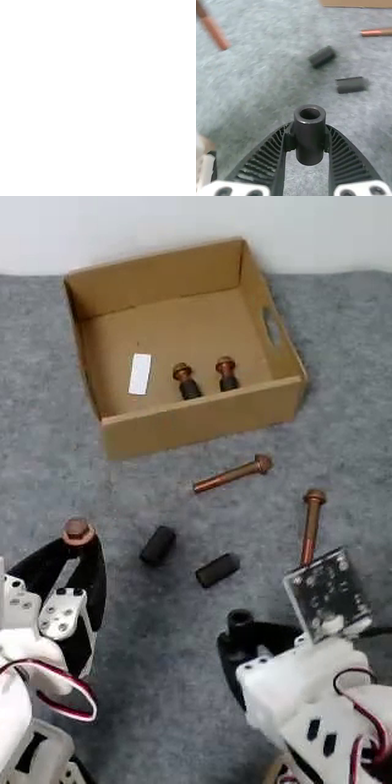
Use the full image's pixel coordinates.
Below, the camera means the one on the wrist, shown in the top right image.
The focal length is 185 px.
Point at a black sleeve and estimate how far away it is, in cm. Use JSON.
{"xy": [309, 136], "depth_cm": 11.1}
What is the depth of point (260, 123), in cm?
23.9
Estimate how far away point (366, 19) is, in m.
0.268
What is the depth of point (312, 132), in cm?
10.9
